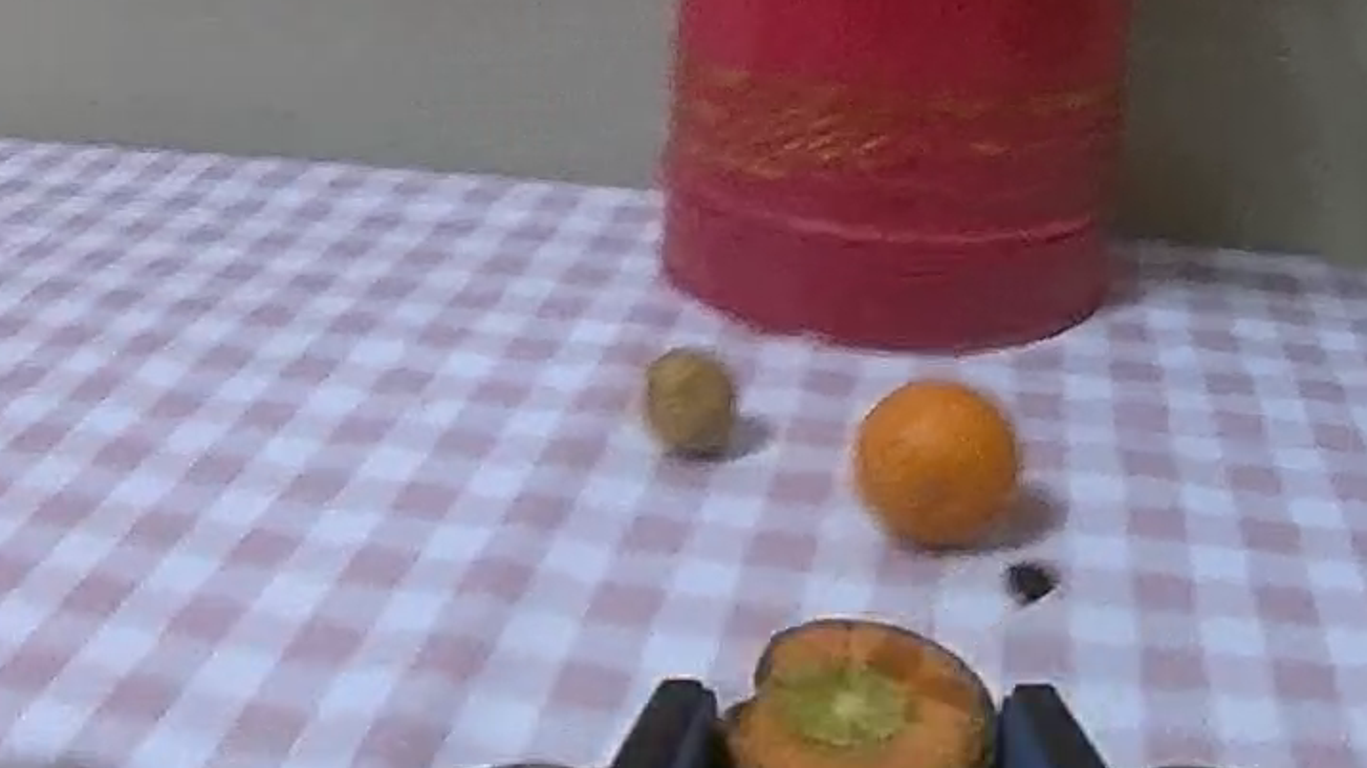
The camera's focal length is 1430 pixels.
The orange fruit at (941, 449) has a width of 4 cm.
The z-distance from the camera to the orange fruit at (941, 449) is 32 cm.
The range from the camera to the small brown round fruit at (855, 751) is 13 cm.
